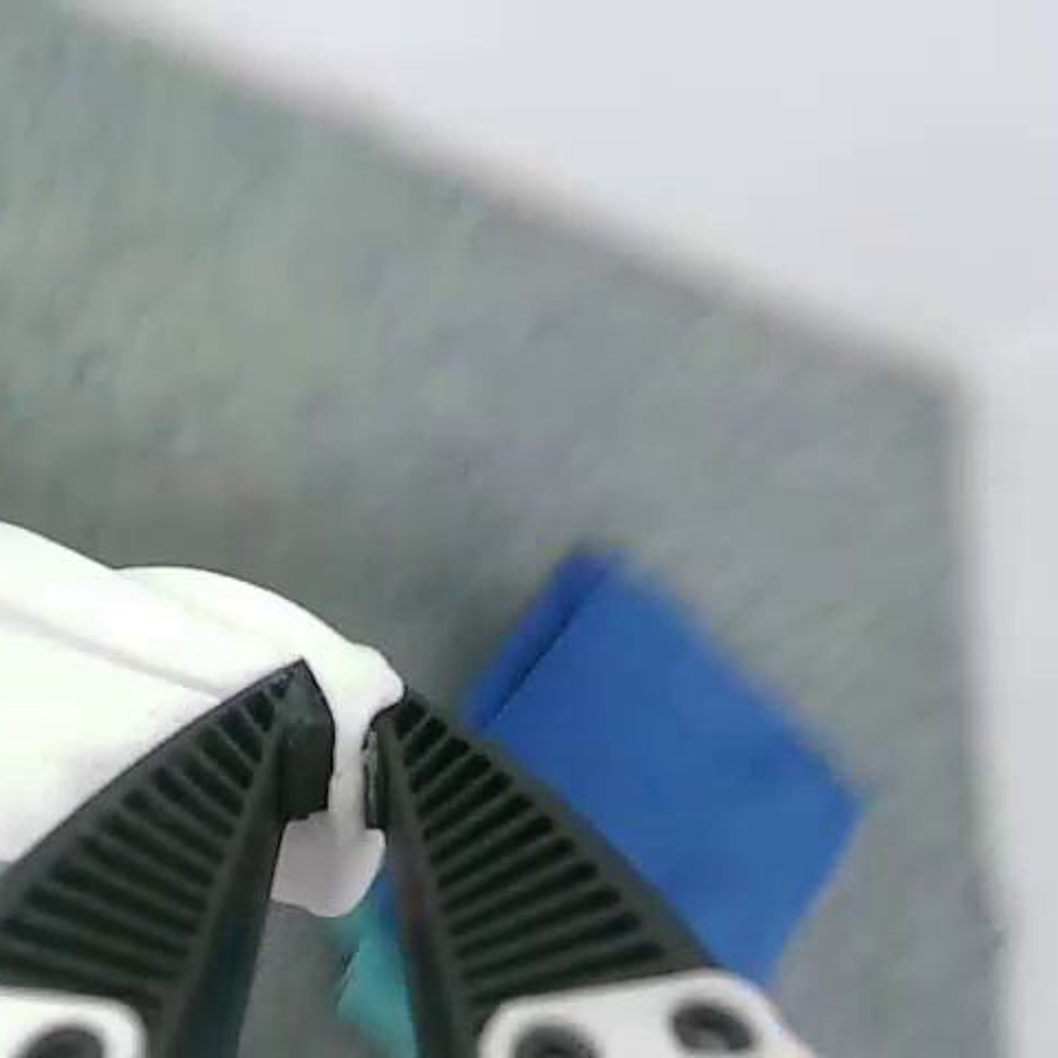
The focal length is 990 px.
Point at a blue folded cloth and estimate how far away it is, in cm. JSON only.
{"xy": [660, 739], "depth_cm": 36.3}
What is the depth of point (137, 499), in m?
0.380
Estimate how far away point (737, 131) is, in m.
0.468
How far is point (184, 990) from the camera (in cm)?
7.9
